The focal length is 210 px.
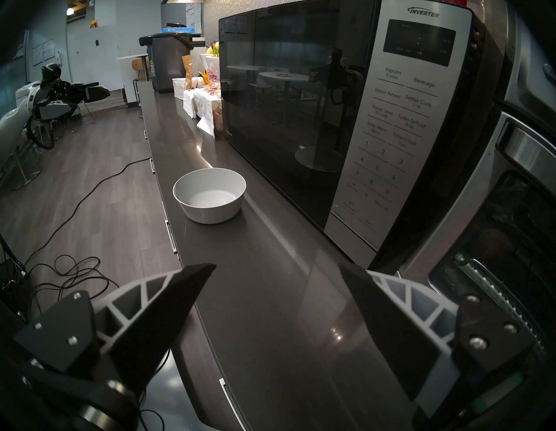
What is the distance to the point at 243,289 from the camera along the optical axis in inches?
10.10

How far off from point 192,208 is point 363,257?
247 millimetres

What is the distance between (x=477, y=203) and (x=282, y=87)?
0.29m

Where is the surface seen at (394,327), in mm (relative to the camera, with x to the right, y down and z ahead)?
(44, 43, 71)

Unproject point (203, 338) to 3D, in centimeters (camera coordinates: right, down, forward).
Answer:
(-34.2, 60.9, 94.0)

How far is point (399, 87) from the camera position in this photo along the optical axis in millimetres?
166

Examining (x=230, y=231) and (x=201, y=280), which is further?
(x=230, y=231)

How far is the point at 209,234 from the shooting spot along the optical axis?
0.32 meters

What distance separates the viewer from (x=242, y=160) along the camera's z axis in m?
0.51

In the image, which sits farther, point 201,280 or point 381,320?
point 201,280

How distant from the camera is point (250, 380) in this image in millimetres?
183

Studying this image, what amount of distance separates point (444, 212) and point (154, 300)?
0.22 meters

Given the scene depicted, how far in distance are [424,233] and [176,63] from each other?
1.40 metres

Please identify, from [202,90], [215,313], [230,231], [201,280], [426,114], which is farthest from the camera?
[202,90]

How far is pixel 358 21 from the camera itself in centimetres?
17.4

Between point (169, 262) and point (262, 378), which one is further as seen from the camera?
point (169, 262)

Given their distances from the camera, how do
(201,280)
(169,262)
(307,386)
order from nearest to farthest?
(201,280) < (307,386) < (169,262)

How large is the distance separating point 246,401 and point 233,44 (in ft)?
1.86

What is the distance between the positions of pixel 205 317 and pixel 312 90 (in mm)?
301

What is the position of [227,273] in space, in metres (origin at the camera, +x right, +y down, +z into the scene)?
(-0.062, 0.082, 0.273)

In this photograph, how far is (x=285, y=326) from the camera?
225 mm

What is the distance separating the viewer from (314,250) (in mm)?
312

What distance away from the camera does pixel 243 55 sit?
1.233ft
